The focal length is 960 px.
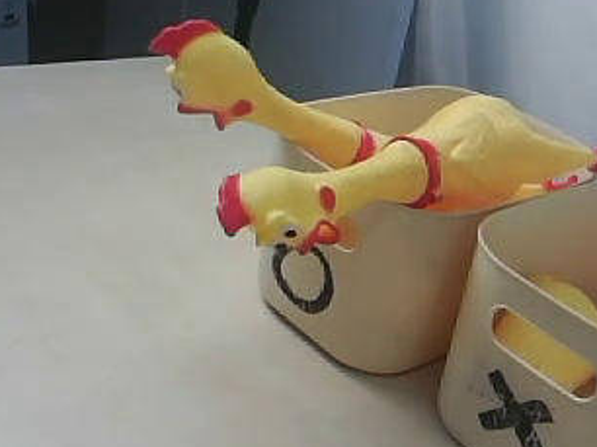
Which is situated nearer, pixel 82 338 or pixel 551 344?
pixel 551 344

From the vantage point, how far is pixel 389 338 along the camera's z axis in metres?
0.659

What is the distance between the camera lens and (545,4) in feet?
3.284

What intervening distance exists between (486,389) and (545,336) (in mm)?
53

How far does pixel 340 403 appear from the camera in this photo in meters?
0.651

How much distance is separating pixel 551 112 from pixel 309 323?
462 millimetres

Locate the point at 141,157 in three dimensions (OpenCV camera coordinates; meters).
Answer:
(-0.151, -0.063, 0.932)

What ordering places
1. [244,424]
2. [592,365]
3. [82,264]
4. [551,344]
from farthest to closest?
1. [82,264]
2. [244,424]
3. [551,344]
4. [592,365]

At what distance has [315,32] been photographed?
1476mm

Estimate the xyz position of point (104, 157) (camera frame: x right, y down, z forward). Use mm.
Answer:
(-183, -62, 915)

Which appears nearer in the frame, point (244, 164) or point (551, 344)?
point (551, 344)

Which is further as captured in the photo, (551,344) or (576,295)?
(576,295)

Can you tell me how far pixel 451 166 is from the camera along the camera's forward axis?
631 mm

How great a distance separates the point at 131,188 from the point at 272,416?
320 millimetres

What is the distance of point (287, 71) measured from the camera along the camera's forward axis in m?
1.560

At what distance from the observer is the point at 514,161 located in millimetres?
655

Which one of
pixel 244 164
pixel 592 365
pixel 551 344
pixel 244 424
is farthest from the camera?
pixel 244 164

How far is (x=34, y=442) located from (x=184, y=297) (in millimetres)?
191

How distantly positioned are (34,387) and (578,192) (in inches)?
15.69

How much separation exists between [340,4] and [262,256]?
78.3cm

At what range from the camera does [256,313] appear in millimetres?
730

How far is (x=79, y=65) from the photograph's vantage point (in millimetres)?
1104

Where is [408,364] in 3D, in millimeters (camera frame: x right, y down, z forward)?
(79, 101, 685)
